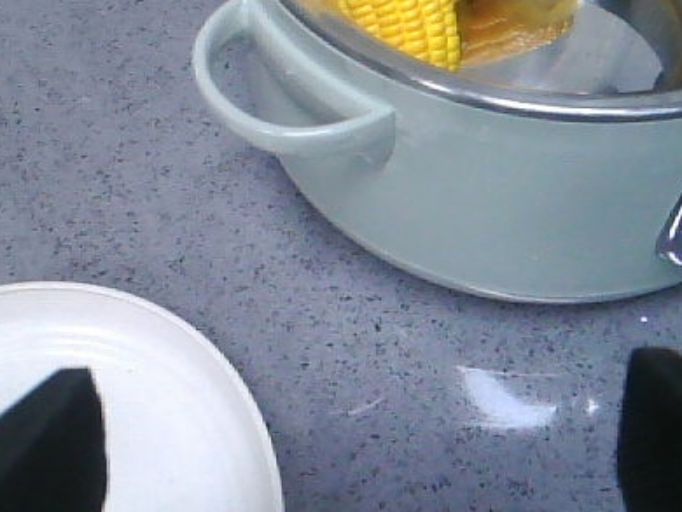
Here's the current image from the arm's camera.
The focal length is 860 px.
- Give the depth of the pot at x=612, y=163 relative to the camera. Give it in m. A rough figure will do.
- 0.26 meters.
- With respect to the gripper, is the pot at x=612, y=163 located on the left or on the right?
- Right.
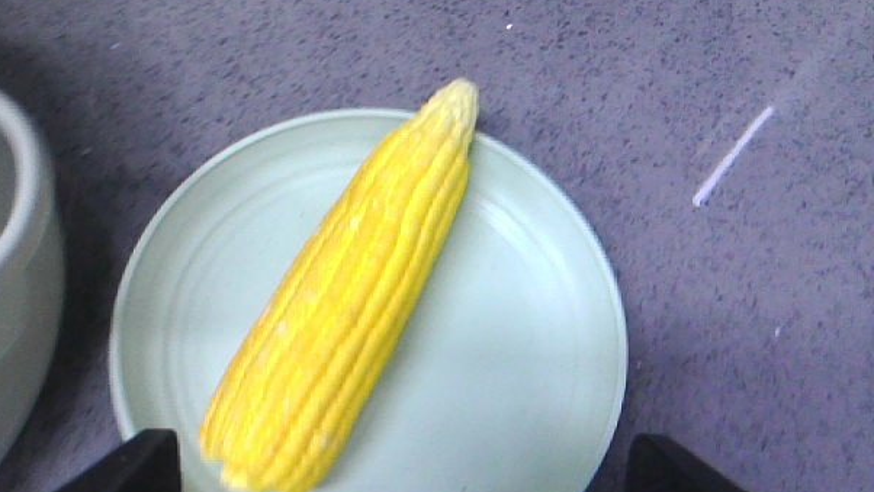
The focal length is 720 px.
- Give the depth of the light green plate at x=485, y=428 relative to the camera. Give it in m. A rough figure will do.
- 0.29 meters.
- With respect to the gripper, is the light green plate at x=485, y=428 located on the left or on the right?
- Right.
